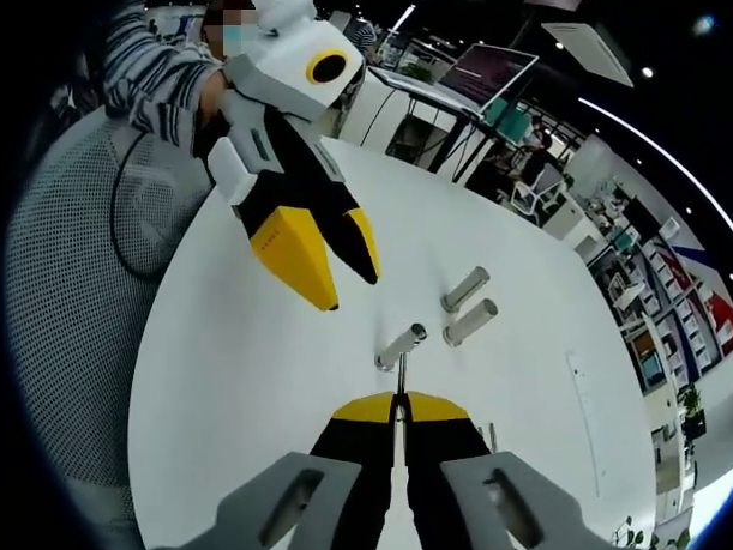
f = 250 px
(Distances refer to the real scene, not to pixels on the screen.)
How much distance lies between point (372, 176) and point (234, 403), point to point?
391 millimetres
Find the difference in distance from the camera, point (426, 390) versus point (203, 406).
75 millimetres
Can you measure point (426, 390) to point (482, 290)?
188 millimetres
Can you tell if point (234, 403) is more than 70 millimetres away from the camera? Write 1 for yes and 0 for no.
1
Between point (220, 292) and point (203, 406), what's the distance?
98 millimetres
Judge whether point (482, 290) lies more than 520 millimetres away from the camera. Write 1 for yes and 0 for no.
0
